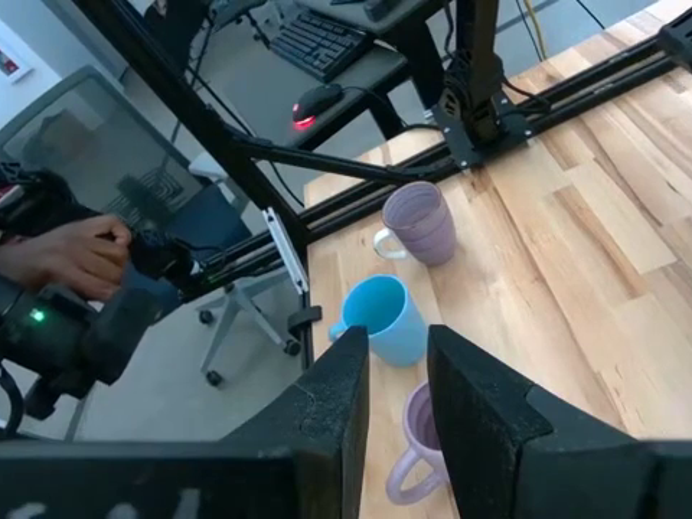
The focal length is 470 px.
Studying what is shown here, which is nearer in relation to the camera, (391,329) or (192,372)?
(391,329)

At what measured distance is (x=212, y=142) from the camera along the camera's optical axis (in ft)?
2.314

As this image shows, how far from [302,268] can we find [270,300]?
138.5 centimetres

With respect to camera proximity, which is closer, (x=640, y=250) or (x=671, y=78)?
(x=640, y=250)

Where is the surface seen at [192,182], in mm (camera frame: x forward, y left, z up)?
(1941, 630, 317)

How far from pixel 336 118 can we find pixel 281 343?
3.696 ft

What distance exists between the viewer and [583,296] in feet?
1.762

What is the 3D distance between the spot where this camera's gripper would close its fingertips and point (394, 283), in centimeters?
46.5

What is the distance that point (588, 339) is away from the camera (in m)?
0.503

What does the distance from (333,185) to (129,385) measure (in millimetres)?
1823

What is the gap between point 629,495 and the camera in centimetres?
4.0

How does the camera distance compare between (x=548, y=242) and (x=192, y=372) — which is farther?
(x=192, y=372)

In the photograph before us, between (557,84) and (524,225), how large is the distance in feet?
0.952

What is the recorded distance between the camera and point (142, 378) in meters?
2.238

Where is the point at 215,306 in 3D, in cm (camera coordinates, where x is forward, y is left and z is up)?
(223.5, 61.8, -22.3)

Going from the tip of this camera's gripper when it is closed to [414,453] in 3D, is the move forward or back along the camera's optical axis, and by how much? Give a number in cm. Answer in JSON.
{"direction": "forward", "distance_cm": 31.2}

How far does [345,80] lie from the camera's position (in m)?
1.066

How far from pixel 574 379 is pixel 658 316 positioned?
4.37 inches

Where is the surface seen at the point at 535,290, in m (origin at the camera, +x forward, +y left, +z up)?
(0.573, -0.236, -0.039)

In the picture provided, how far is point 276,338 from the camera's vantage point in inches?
75.61

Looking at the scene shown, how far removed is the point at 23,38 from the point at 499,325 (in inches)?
205.13

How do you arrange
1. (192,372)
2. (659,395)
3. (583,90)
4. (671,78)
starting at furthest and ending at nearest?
(192,372)
(583,90)
(671,78)
(659,395)

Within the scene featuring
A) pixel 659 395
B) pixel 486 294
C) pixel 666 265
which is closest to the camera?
pixel 659 395

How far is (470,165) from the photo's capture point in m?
0.746

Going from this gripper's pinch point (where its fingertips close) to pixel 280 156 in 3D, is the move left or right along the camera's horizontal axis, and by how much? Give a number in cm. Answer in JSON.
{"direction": "left", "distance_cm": 11.4}

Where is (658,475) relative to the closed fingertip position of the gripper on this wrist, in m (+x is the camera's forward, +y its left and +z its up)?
(-0.073, -0.011, 0.002)

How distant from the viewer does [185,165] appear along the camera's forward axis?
1.902 metres
